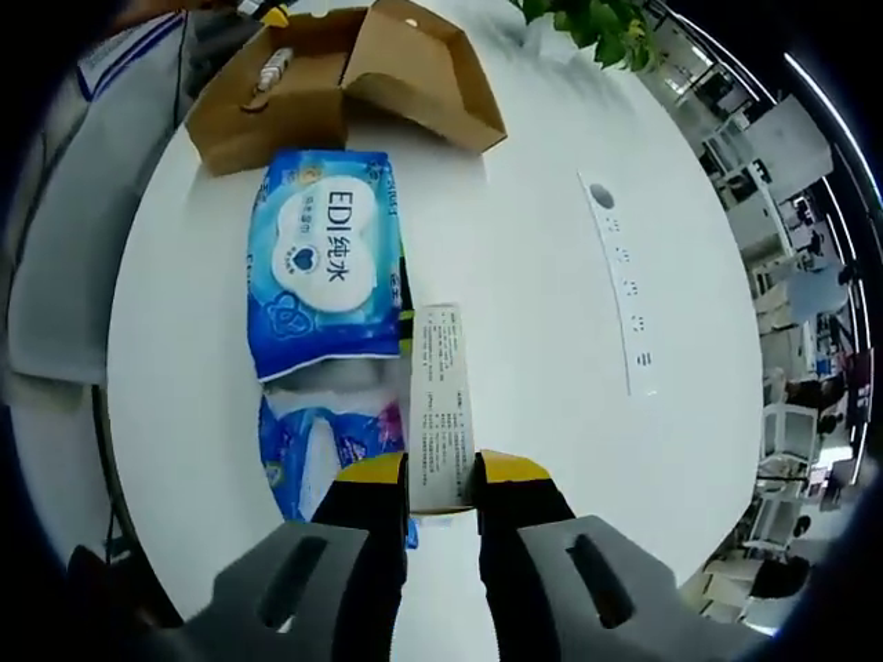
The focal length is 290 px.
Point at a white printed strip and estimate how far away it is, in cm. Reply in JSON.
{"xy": [443, 414], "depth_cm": 12.1}
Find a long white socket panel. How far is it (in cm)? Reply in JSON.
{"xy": [622, 283], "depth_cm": 28.5}
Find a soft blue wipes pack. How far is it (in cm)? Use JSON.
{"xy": [324, 262], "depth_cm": 18.0}
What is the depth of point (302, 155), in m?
0.187
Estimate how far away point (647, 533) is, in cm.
23.1
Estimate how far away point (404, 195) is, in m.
0.249
